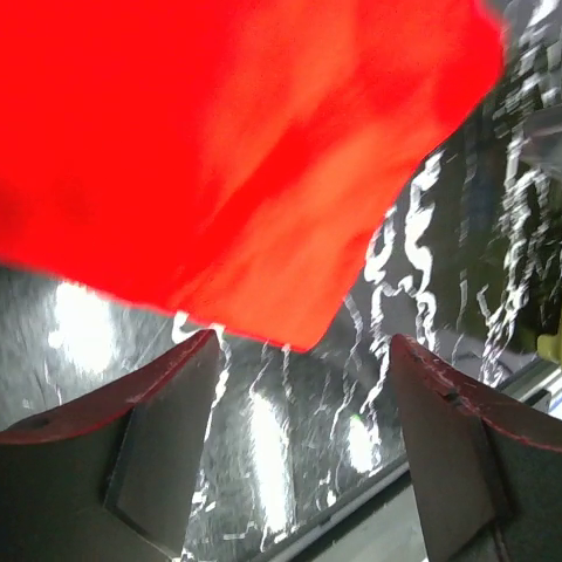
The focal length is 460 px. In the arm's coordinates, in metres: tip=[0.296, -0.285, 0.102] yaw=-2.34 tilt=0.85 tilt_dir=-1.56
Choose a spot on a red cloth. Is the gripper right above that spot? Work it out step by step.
Red cloth: at (205, 158)
Spot straight below the gripper: (205, 291)
Gap right in the picture ≈ 0.000 m
Gap up in the picture ≈ 0.057 m
Picture right, in the arm's axes = (cos(yaw), sin(yaw)) = (cos(-2.34), sin(-2.34)) = (-0.696, -0.718)
Picture up, in the arm's axes = (-sin(yaw), cos(yaw)) = (0.718, -0.696)
Move = gap right × picture right + gap up × picture up = 0.000 × (-0.696, -0.718) + 0.057 × (0.718, -0.696) = (0.041, -0.040) m
Goal = tip + move = (0.296, -0.285) + (0.041, -0.040) = (0.337, -0.325) m
Length of the move = √(0.041² + (-0.040)²) = 0.057 m
Lined up (within 0.02 m)? 0.057 ≥ 0.02, so no
